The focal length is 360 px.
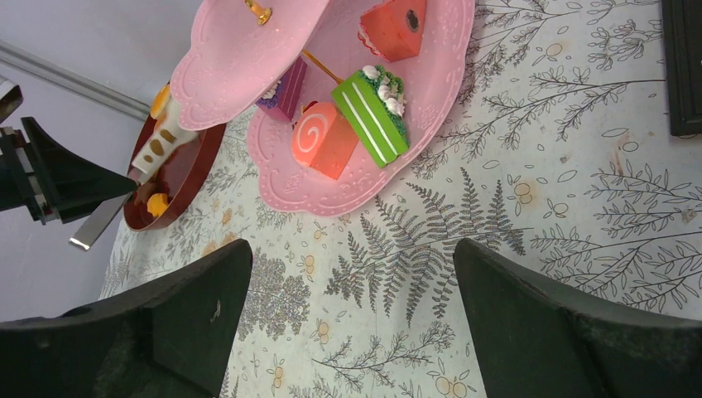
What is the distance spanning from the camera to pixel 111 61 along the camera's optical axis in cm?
66.6

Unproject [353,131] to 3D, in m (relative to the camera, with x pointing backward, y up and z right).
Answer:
(-0.303, 0.060, -0.001)

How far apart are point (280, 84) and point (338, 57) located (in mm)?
66

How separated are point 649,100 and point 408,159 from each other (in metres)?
0.14

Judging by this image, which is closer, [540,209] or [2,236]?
[540,209]

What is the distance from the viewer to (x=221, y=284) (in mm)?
116

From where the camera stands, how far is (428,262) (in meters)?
0.24

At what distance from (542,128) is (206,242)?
1.271 feet

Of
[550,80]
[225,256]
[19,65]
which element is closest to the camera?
[225,256]

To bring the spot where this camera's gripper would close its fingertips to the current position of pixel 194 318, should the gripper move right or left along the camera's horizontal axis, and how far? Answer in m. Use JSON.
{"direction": "left", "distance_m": 0.043}

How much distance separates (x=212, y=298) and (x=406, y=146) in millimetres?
188

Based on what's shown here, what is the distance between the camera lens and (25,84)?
65.2 centimetres

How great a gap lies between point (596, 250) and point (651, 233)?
24 millimetres

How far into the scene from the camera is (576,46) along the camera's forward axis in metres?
0.22

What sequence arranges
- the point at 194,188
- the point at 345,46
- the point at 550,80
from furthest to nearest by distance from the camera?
the point at 194,188 > the point at 345,46 > the point at 550,80

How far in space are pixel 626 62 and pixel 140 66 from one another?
761 millimetres

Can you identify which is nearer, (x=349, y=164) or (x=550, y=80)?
(x=550, y=80)

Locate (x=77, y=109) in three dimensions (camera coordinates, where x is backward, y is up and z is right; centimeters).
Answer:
(-70.6, 18.6, -55.3)

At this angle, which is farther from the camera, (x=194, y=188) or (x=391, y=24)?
(x=194, y=188)

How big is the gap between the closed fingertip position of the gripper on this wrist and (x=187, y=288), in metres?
0.07

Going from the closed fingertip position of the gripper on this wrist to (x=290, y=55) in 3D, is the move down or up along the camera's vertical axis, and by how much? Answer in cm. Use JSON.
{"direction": "up", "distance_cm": 10.7}

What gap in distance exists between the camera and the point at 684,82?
16.0 centimetres

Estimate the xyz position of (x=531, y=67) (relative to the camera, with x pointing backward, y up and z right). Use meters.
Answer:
(-0.231, 0.088, 0.116)

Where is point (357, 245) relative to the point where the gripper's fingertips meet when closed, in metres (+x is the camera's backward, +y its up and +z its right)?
(-0.135, -0.015, 0.003)

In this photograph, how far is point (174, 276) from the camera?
0.10 m

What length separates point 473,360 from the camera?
0.20m

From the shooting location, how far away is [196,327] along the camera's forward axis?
0.10 meters
